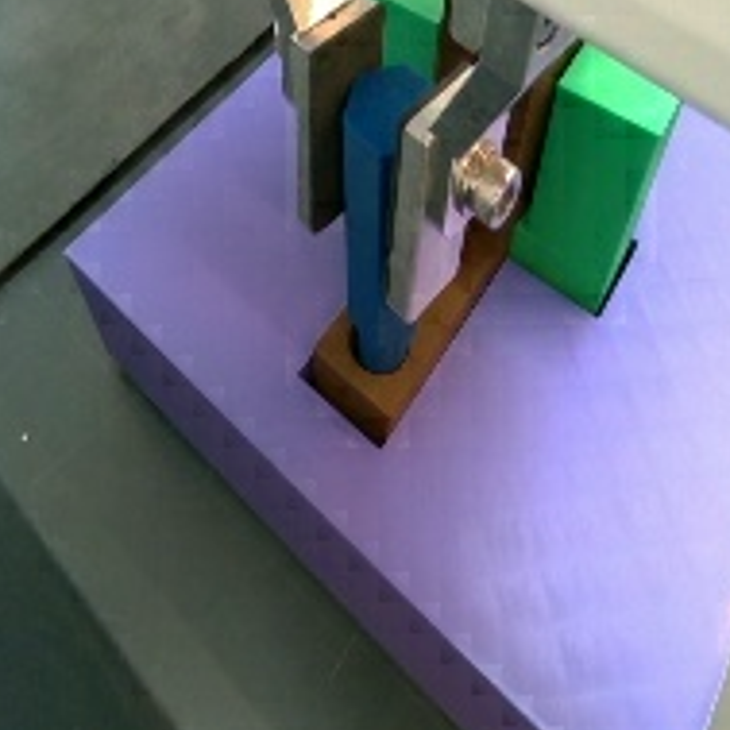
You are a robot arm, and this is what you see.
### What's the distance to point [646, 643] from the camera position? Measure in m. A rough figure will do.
0.16 m.

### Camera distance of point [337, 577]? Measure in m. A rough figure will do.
0.20 m.

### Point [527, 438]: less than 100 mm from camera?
Nope.

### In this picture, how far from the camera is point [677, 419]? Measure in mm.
188 mm.

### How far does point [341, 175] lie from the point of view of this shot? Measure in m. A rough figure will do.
0.15 m.

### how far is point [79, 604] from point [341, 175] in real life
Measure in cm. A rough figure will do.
15 cm.

